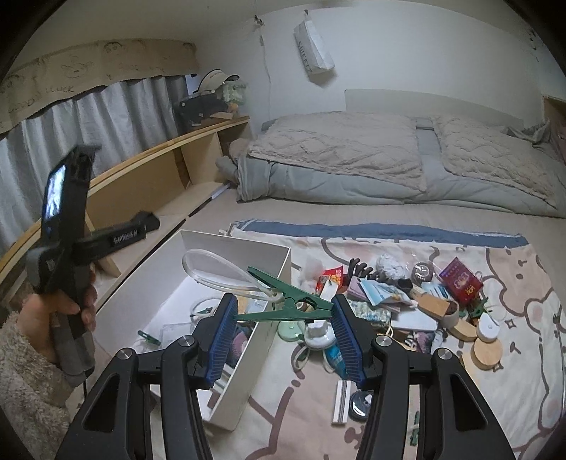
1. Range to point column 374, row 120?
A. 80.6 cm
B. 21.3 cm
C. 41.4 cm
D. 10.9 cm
A.
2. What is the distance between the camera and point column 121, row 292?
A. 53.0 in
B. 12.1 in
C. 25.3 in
B.
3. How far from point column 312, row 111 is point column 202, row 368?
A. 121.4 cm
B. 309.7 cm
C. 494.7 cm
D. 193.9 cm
A.
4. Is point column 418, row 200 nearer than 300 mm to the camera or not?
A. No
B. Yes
A.
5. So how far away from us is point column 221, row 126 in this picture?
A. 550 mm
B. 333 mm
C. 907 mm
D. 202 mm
C.
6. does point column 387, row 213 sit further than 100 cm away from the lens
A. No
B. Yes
A.
